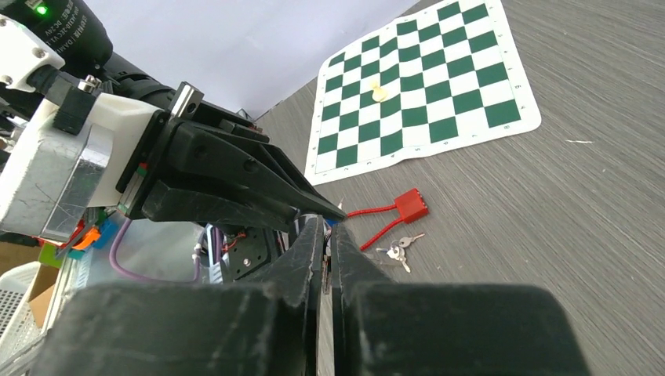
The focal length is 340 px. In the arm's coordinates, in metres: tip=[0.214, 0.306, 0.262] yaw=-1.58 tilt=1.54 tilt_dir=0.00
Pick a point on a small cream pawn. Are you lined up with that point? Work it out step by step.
Small cream pawn: at (379, 94)
Spot straight below the gripper: (452, 345)
Offset right in the image ≈ -0.034 m
Offset up in the image ≈ 0.381 m
Image right, in the arm's axes = (cos(yaw), sin(yaw)) = (cos(-1.58), sin(-1.58)) = (-0.009, -1.000)
Image up, in the arm's axes = (-sin(yaw), cos(yaw)) = (1.000, -0.009)
Move = offset right × image right + offset up × image up = -0.034 × (-0.009, -1.000) + 0.381 × (1.000, -0.009) = (0.381, 0.031) m
Goal = tip + move = (0.214, 0.306) + (0.381, 0.031) = (0.595, 0.337) m
Distance to move = √(0.381² + 0.031²) = 0.382 m
Lined up (within 0.02 m)? 0.382 ≥ 0.02, so no
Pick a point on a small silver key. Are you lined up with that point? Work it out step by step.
Small silver key: at (405, 242)
Spot straight below the gripper: (452, 345)
Offset right in the image ≈ -0.031 m
Offset up in the image ≈ 0.116 m
Image right, in the arm's axes = (cos(yaw), sin(yaw)) = (cos(-1.58), sin(-1.58)) = (-0.009, -1.000)
Image up, in the arm's axes = (-sin(yaw), cos(yaw)) = (1.000, -0.009)
Move = offset right × image right + offset up × image up = -0.031 × (-0.009, -1.000) + 0.116 × (1.000, -0.009) = (0.116, 0.030) m
Goal = tip + move = (0.214, 0.306) + (0.116, 0.030) = (0.330, 0.336) m
Distance to move = √(0.116² + 0.030²) = 0.120 m
Lined up (within 0.02 m)? 0.120 ≥ 0.02, so no
